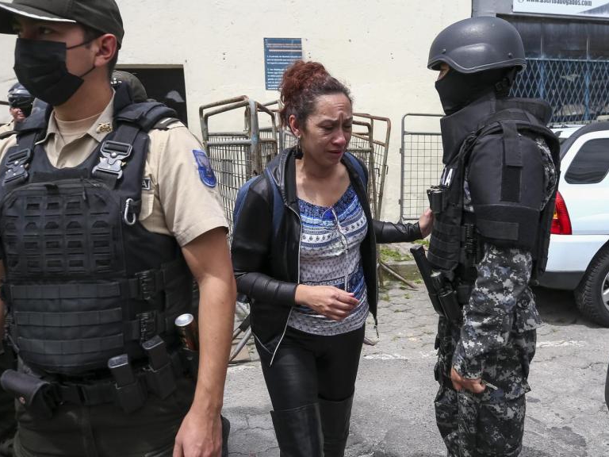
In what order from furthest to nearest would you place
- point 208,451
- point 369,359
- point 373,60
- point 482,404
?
point 373,60 → point 369,359 → point 482,404 → point 208,451

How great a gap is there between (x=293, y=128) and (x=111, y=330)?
122 cm

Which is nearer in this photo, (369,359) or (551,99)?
(369,359)

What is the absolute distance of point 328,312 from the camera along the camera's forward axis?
2123 millimetres

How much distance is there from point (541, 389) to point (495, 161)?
243 cm

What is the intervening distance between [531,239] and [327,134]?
2.88 feet

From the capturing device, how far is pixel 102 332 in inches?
62.3

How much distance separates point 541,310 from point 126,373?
4.85 metres

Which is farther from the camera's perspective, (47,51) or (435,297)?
(435,297)

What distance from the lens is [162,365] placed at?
5.33ft

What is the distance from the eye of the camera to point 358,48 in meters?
8.06

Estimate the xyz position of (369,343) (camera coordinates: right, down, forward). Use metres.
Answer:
(0.54, 0.95, 4.71)

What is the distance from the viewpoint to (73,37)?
1.62 metres

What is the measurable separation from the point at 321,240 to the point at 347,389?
67 cm

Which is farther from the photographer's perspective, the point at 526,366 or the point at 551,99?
the point at 551,99

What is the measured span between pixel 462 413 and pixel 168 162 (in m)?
1.48

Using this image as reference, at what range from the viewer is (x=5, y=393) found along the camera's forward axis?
3070 millimetres

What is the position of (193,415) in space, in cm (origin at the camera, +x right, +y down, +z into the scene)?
(-30, 50, 155)

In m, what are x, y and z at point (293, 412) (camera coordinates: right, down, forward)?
(-0.04, 0.71, 2.21)

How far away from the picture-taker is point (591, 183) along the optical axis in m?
4.86

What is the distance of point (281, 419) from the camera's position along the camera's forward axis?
7.31 ft

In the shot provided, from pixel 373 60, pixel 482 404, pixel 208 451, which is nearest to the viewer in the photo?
pixel 208 451

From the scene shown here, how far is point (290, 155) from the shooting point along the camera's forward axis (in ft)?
8.01
